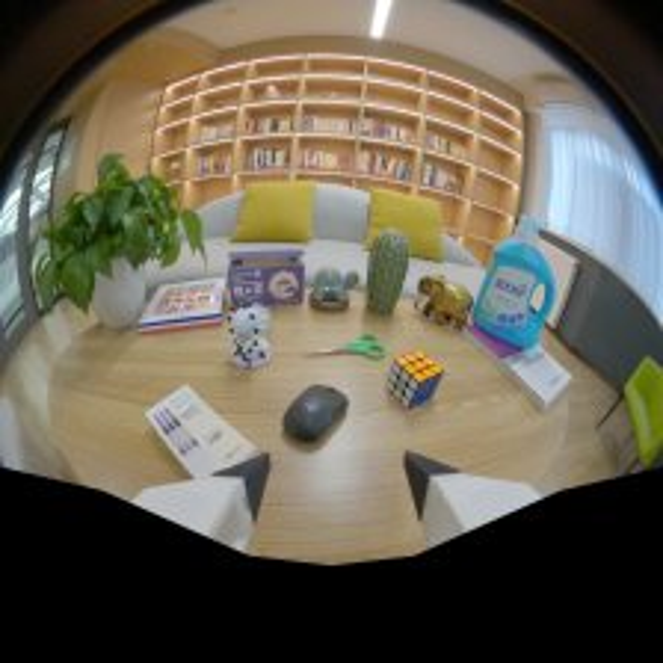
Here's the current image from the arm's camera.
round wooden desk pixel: (x=347, y=510)
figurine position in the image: (x=250, y=335)
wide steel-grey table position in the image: Not found.
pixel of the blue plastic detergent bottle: (x=519, y=288)
